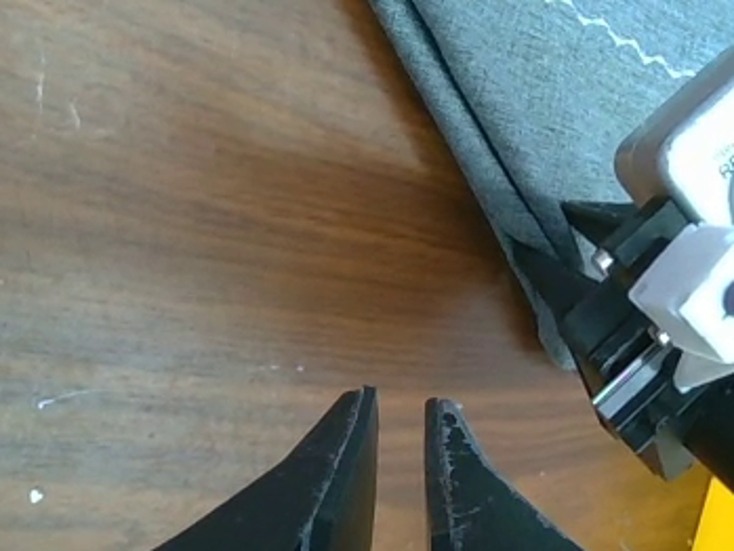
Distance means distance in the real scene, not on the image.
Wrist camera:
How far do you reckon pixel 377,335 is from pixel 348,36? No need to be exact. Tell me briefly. I'd say 10 centimetres.
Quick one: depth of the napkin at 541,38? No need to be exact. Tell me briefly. Looks like 30 centimetres.
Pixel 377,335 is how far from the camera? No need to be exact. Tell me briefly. I'd estimate 29 centimetres.
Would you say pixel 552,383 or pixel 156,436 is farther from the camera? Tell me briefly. Pixel 552,383, I'd say.
